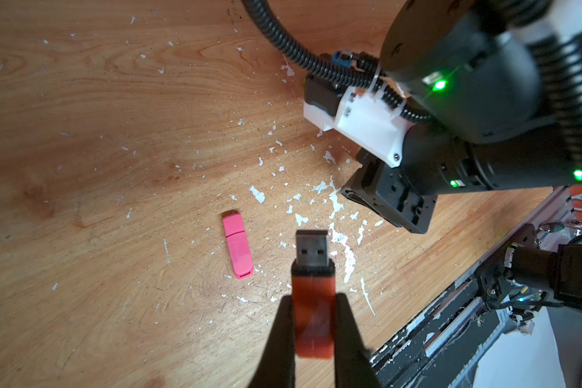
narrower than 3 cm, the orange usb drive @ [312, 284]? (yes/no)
yes
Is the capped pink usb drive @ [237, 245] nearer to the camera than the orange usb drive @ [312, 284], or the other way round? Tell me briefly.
Looks like the orange usb drive.
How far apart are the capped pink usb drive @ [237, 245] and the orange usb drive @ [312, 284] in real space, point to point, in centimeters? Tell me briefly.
About 16.6 cm apart.
